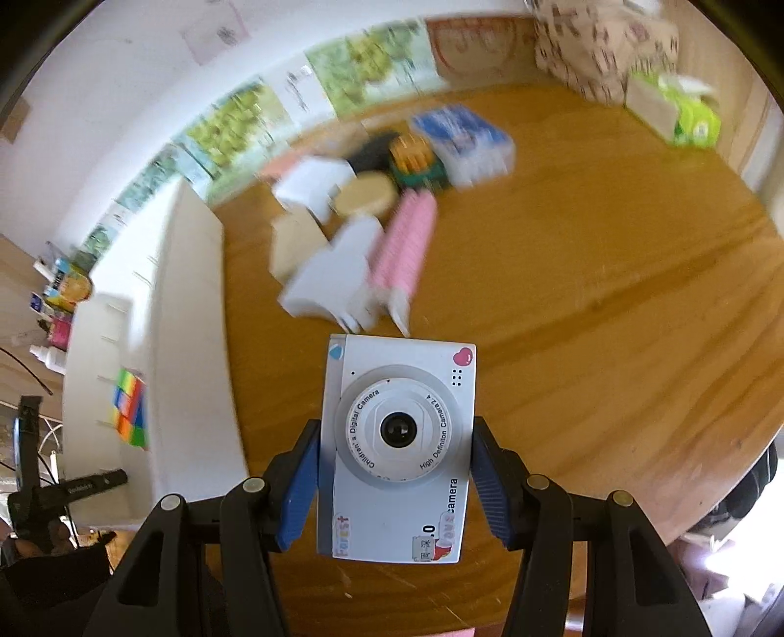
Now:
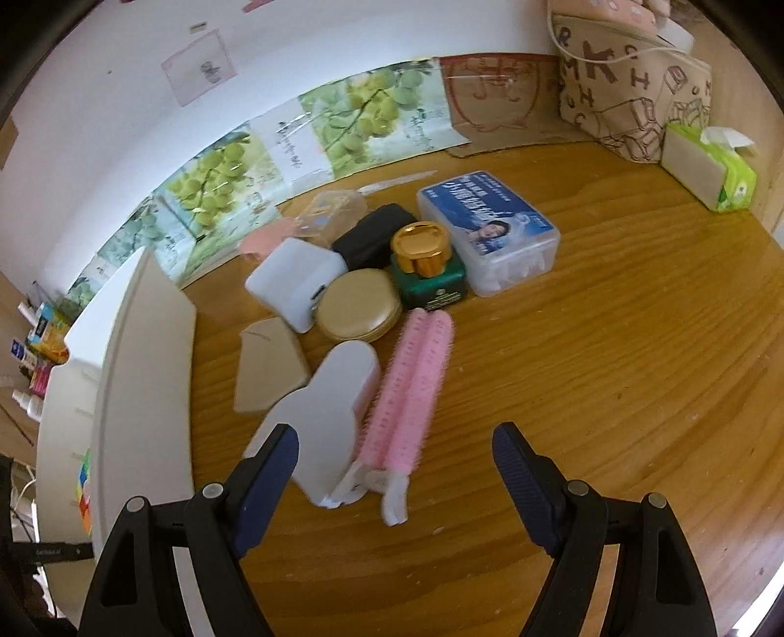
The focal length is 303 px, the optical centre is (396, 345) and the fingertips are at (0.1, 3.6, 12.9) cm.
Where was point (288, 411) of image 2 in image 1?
[314, 263]
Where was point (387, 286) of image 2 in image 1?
[387, 180]
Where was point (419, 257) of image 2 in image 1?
[410, 159]
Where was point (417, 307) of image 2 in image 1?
[410, 190]
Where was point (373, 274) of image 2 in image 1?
[376, 173]
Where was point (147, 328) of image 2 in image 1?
[188, 232]
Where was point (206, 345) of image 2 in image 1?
[235, 247]
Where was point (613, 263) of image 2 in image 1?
[565, 170]
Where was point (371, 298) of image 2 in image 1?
[375, 188]
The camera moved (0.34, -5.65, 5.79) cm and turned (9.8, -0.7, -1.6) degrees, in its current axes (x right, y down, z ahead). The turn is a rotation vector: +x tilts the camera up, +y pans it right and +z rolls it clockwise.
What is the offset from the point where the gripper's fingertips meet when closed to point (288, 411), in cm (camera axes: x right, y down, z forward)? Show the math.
Same point in image 1: (314, 263)
Lens distortion: too large to triangulate
Depth ≈ 14.6 cm
Right of the camera ≈ -5.5 cm
Down from the camera ≈ 3.4 cm
Offset = (right, down, depth) - fingertips = (-5.5, 3.4, 14.6) - (0.1, 3.6, 12.9) = (-5.6, -0.2, 1.7) cm
Between the fingers? no
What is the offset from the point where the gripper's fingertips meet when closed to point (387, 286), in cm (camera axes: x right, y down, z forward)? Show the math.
Same point in image 1: (387, 180)
Lens distortion: too large to triangulate
Depth ≈ 17.6 cm
Right of the camera = (x - centre x) × depth / focal length = (387 - 396) × 17.6 / 303 = -0.5 cm
Down from the camera = (y - centre y) × depth / focal length = (286 - 345) × 17.6 / 303 = -3.4 cm
Offset = (right, down, depth) - fingertips = (-0.5, -3.4, 17.6) - (0.1, 3.6, 12.9) = (-0.6, -7.0, 4.7) cm
Between the fingers? no
